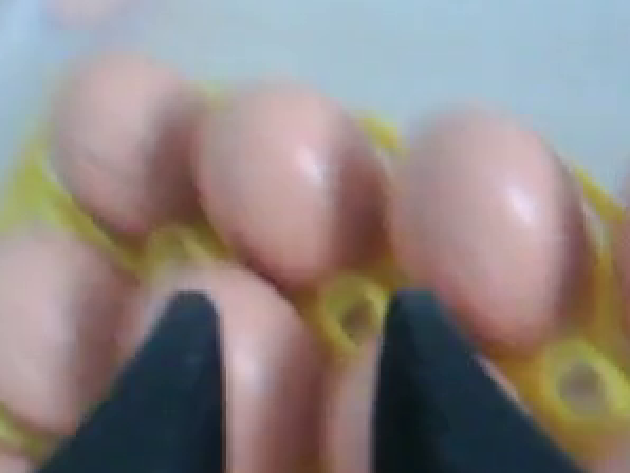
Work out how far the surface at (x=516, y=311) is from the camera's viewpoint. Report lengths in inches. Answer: 4.4 inches
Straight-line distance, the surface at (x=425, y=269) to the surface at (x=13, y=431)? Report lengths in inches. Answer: 5.4 inches
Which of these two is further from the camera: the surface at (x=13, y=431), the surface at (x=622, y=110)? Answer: the surface at (x=622, y=110)
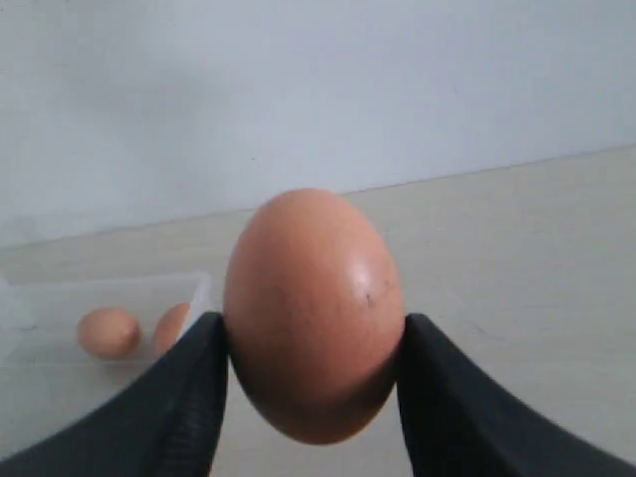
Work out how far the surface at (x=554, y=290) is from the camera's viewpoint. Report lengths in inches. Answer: 16.1 inches
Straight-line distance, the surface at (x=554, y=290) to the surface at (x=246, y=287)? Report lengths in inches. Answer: 14.6 inches
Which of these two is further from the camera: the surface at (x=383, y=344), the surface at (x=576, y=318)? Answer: the surface at (x=576, y=318)
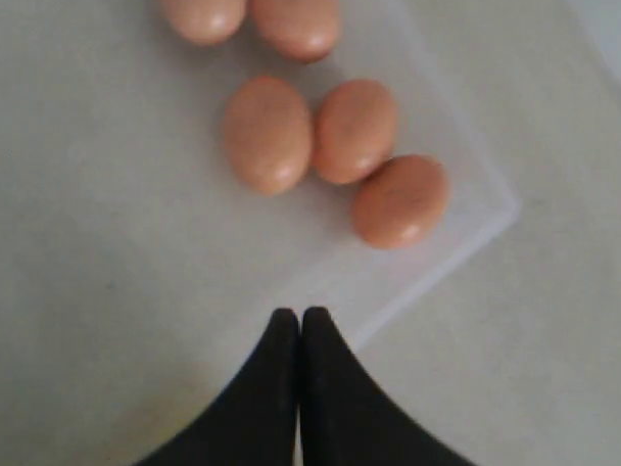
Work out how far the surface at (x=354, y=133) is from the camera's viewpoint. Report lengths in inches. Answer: 8.9 inches
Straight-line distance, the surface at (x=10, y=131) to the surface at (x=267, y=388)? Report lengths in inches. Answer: 7.7 inches
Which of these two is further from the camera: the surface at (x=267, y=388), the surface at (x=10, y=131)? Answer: the surface at (x=10, y=131)
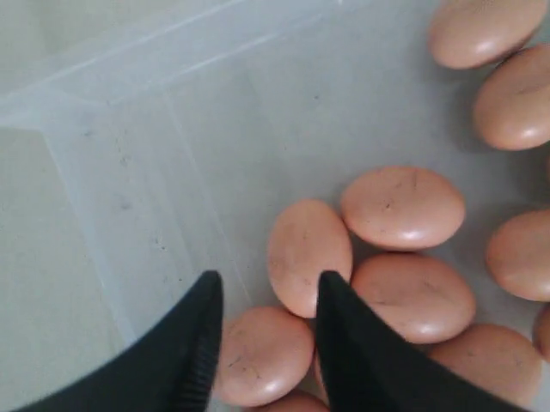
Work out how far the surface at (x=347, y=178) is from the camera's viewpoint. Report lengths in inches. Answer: 9.4 inches
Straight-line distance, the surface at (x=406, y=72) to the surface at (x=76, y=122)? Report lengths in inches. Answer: 7.6 inches
